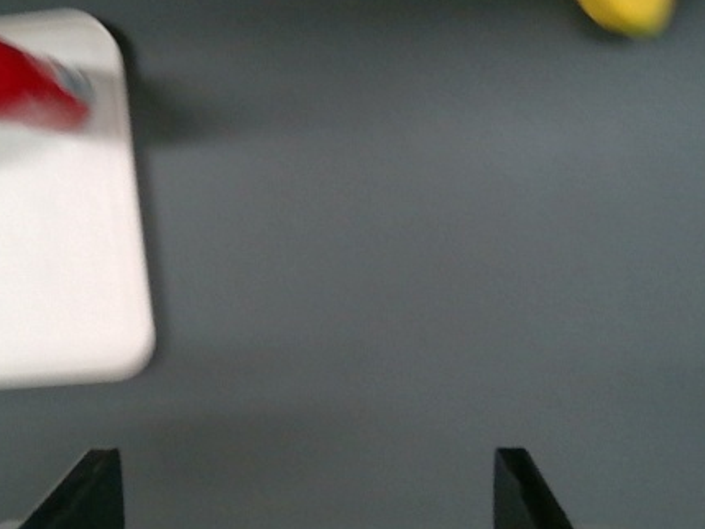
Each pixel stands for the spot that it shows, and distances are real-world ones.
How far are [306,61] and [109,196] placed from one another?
0.177 m

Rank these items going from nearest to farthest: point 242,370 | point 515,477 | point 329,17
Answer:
point 515,477 → point 329,17 → point 242,370

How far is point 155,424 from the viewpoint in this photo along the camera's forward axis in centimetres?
48.7

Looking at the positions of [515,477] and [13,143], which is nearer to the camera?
[515,477]

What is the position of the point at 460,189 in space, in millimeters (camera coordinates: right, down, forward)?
(79, -55, 465)

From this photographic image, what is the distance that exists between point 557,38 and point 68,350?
432mm

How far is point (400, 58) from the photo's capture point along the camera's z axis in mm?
455

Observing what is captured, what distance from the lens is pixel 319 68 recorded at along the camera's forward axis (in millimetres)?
457

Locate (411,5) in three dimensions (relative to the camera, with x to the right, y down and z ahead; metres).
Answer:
(0.043, -0.187, 0.451)

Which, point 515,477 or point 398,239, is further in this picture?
point 398,239

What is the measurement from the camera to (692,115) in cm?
45.8

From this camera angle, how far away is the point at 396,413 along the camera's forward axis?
48.5 centimetres

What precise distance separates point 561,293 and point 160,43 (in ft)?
1.144

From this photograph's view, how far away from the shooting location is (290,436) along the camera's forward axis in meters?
0.487

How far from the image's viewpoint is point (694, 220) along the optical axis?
1.531 ft

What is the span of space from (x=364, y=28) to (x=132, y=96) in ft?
0.582

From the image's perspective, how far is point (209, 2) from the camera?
452mm

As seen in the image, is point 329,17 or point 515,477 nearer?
point 515,477

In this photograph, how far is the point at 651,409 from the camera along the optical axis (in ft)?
1.584

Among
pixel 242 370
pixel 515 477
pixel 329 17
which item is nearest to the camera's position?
pixel 515 477

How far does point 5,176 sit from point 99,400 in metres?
0.183

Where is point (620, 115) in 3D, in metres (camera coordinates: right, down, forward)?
(0.195, -0.108, 0.459)

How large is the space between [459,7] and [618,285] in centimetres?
23.5
